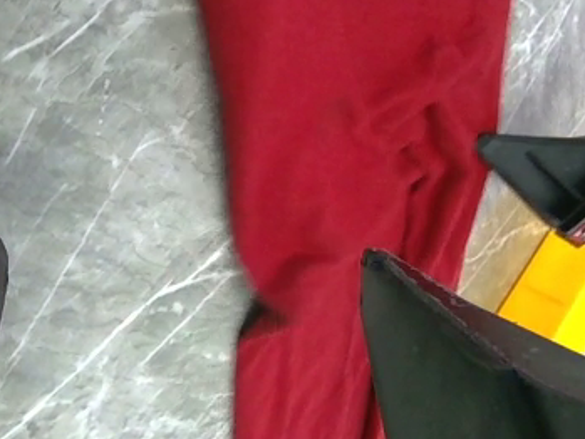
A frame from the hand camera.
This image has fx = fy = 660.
[request] How far does the t-shirt at (344, 27) lie from the point of view of this shot? [centimetres]
[reply] 29.6
[request] left or right to line up w/ the t-shirt at (344, 27)?
[reply] right
